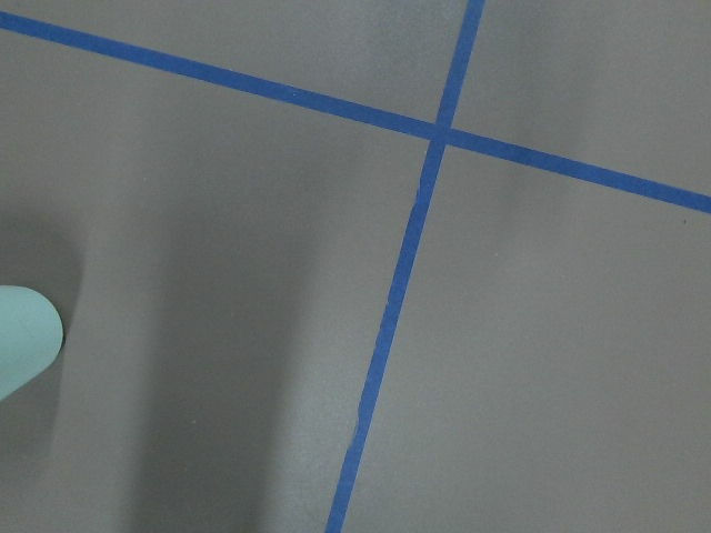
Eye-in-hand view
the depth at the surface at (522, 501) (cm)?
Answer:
The distance from the camera to the surface at (522, 501) comes out to 33.4 cm.
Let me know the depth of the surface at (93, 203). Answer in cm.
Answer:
The surface at (93, 203) has a depth from the camera of 31.9 cm.
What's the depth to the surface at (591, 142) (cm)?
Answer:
From the viewpoint of this photo, the surface at (591, 142) is 31.9 cm away.
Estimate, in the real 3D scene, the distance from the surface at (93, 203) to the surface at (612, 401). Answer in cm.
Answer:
Straight-line distance, the surface at (93, 203) to the surface at (612, 401): 35.2 cm.
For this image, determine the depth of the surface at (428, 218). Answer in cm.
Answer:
The surface at (428, 218) sits 32.1 cm from the camera.
